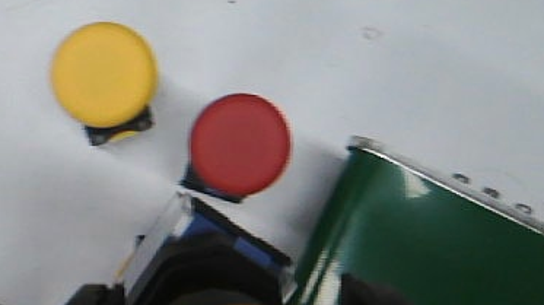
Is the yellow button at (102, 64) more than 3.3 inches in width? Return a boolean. False
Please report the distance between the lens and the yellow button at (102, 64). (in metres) 0.257
